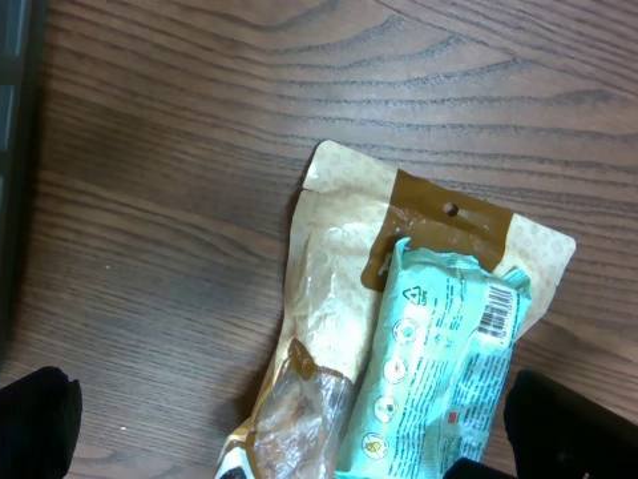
### Which object, the spot at pixel (613, 430) or the spot at pixel (19, 172), has more distance to the camera?
The spot at pixel (19, 172).

### Which object, the spot at pixel (366, 351) or the spot at pixel (616, 370), has more distance to the camera?
The spot at pixel (616, 370).

### Find the real distance, not the image one, between the spot at pixel (436, 159) and the spot at pixel (20, 189).
Roughly 8.4 inches.

### How far does the spot at pixel (613, 430) sit from the spot at pixel (366, 351)?
Roughly 6.2 inches.

### I want to know how far the spot at pixel (348, 257) is from the camera.
Roughly 8.5 inches.

### What's the straight distance from the spot at pixel (616, 370) over to the spot at pixel (19, 172)?
Roughly 14.0 inches.

### What's the range from the camera to the spot at pixel (20, 189)?
Roughly 8.1 inches.

### Tell me the distance from the camera to the spot at pixel (436, 159).
Roughly 9.1 inches.

